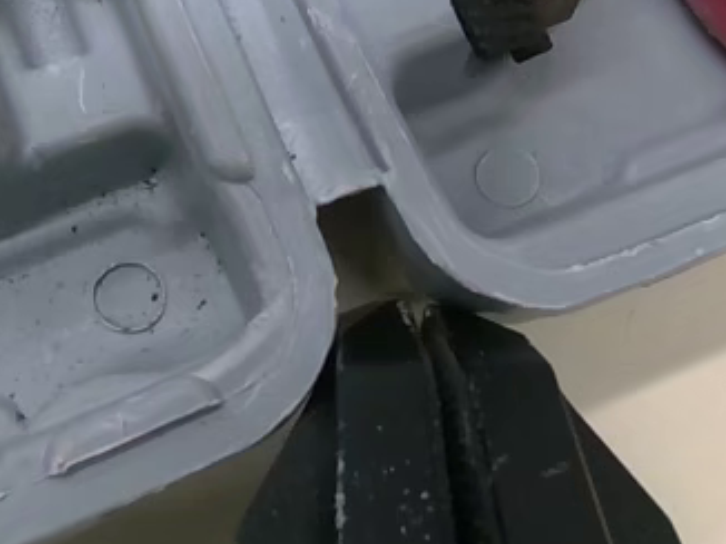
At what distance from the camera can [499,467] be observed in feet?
0.224

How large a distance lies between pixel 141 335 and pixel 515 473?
0.147 feet

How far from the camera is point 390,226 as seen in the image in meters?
0.090

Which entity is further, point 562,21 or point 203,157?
point 562,21

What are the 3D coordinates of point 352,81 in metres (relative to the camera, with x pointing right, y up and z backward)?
(-0.001, 0.020, -0.090)

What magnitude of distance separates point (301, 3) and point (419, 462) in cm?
5.0

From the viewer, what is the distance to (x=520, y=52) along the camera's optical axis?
9.6cm

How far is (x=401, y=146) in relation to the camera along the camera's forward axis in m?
0.089

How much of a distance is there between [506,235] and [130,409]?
0.157ft

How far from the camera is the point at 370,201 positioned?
91 mm

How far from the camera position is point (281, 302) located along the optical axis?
0.079 meters

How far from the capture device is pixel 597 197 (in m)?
0.104

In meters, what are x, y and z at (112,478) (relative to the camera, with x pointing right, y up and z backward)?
(-0.021, -0.017, -0.074)

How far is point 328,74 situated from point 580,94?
0.035m

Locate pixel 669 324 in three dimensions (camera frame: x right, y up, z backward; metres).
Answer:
(0.036, -0.006, -0.104)

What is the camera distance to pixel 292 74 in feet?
0.291

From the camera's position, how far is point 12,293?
0.091 meters

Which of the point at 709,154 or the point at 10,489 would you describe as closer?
the point at 10,489

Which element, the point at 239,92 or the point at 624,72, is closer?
the point at 239,92

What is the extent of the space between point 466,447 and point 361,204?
0.097 ft
